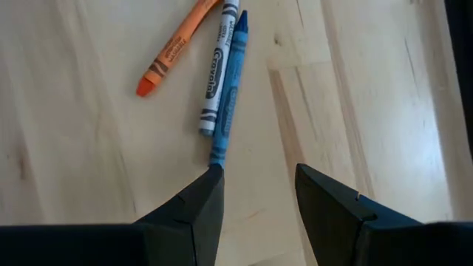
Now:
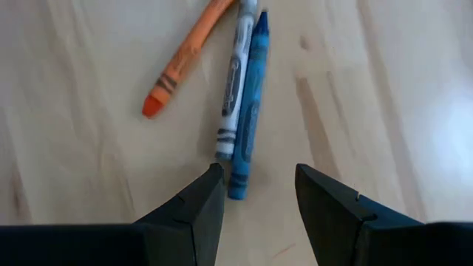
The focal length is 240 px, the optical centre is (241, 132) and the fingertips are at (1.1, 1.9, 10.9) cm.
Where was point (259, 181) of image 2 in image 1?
[235, 154]
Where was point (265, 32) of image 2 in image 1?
[245, 29]
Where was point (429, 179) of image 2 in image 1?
[376, 160]
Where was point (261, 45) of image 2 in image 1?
[241, 40]
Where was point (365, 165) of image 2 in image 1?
[325, 148]
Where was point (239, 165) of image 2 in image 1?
[219, 140]
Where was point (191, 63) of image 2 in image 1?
[181, 51]
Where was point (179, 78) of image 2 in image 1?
[170, 64]
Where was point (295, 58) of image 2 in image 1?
[269, 52]
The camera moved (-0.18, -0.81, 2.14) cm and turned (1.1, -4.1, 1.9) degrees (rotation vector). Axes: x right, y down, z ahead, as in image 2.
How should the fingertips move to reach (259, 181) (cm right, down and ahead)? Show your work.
In image 1: (235, 154)
Lens distortion: small
With the camera's turn undone = (235, 154) rotated by (-1.1, 4.1, -1.9) degrees = (253, 159)
Parallax in y = 159 - 181 = -22 px
Pixels from centre = 159 - 132 = 27 px
Depth = (focal length × move down - pixels from centre × move ahead) / parallax = (240 × (-0.81) - 27 × 2.14) / (-22) = (-194.4 - 57.78) / (-22) = -252.18 / (-22) = 11.5 cm
Right of the camera = (x - centre x) × depth / focal length = (259 - 241) × 11.5 / 240 = 0.9 cm
Down from the camera = (y - centre y) × depth / focal length = (181 - 132) × 11.5 / 240 = 2.3 cm
From the fingertips = (right, down, depth) - fingertips = (0.9, 2.3, 11.5) - (1.1, 1.9, 10.9) = (-0.2, 0.4, 0.6) cm
Between the fingers? yes
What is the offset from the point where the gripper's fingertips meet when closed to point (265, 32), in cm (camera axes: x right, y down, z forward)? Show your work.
In image 1: (245, 29)
Lens distortion: small
With the camera's turn undone = (245, 29) rotated by (-1.1, 4.1, -1.9) degrees = (259, 34)
Parallax in x = 259 - 265 = -6 px, too small to triangulate
Depth ≈ 11.3 cm
Right of the camera = (x - centre x) × depth / focal length = (265 - 241) × 11.3 / 240 = 1.1 cm
Down from the camera = (y - centre y) × depth / focal length = (32 - 132) × 11.3 / 240 = -4.7 cm
From the fingertips = (right, down, depth) - fingertips = (1.1, -4.7, 11.3) - (1.1, 1.9, 10.9) = (0.0, -6.6, 0.4) cm
Between the fingers? no
